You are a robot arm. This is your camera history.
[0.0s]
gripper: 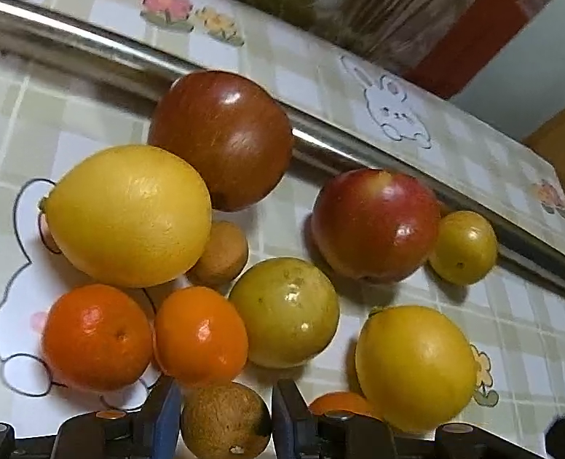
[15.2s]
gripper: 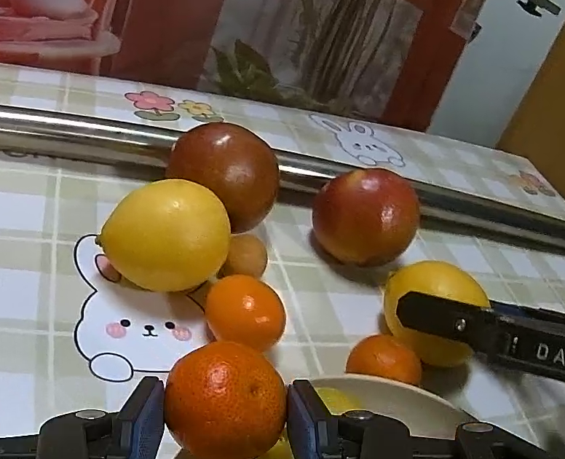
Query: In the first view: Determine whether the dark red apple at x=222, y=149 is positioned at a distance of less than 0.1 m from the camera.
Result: no
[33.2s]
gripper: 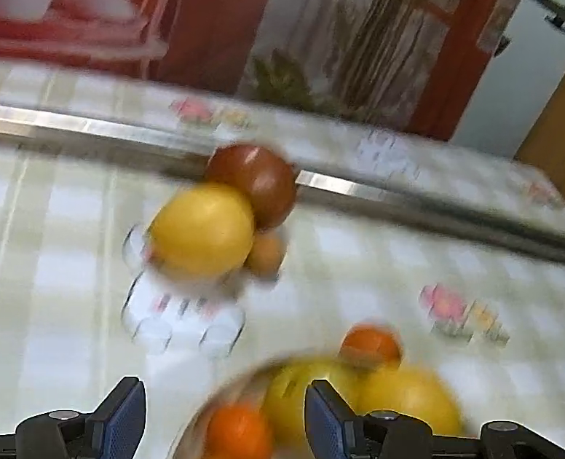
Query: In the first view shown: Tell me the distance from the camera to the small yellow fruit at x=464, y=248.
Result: approx. 0.308 m
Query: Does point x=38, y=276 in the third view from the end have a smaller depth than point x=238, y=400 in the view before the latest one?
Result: no
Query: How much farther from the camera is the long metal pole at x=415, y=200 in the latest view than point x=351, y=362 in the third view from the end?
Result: 0.191 m
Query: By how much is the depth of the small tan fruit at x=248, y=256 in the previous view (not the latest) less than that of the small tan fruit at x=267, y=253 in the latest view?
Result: 0.063 m
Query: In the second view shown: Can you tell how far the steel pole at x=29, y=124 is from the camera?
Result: approx. 0.289 m
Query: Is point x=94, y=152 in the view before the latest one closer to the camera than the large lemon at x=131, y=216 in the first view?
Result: no
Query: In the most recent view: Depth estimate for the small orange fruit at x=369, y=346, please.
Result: approx. 0.292 m
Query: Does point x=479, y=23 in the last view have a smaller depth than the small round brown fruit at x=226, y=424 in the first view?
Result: no
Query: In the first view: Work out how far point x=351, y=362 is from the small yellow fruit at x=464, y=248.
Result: approx. 0.107 m
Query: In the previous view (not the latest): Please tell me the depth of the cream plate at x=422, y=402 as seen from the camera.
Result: approx. 0.227 m
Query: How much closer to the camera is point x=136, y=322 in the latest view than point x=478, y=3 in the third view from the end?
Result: 0.332 m
